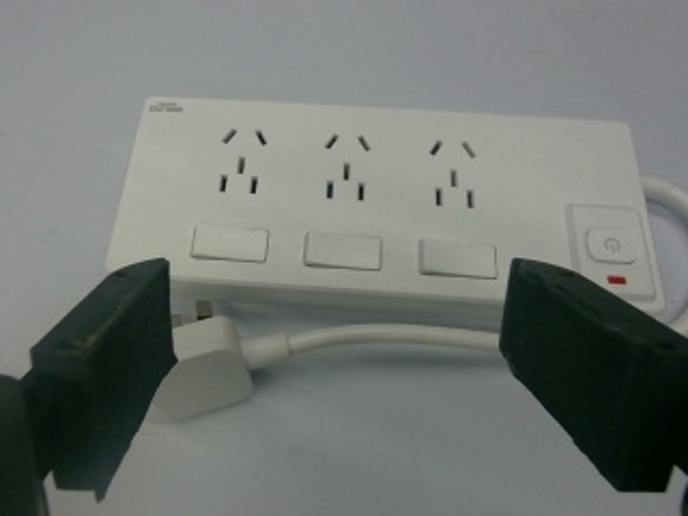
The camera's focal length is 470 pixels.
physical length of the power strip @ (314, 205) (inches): 8
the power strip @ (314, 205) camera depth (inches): 7
